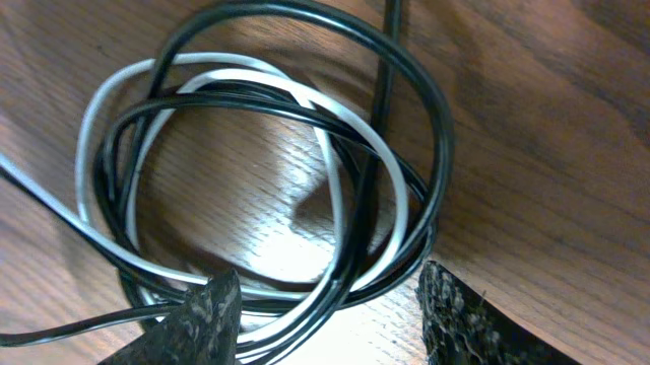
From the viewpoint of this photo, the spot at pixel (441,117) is 9.2 cm away.
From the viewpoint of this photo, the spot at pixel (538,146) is 9.0 cm away.
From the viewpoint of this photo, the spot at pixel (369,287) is 11.0 cm away.
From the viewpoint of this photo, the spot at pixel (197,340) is 6.8 cm away.
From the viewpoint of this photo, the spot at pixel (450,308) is 7.5 cm away.
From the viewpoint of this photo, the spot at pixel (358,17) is 9.3 cm away.
